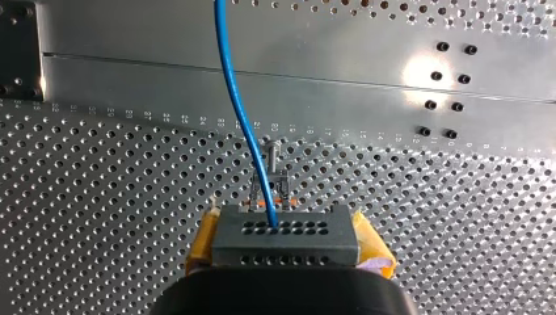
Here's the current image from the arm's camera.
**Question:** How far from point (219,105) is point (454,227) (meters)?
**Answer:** 0.314

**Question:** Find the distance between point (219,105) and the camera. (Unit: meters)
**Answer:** 0.431

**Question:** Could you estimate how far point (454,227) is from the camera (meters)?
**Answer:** 0.479

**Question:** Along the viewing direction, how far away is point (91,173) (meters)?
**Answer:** 0.452

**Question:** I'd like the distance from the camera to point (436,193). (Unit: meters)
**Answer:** 0.465

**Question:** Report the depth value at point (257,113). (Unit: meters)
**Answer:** 0.434

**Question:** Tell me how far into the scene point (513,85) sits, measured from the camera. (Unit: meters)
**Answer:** 0.428

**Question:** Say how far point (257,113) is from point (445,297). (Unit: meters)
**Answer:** 0.335

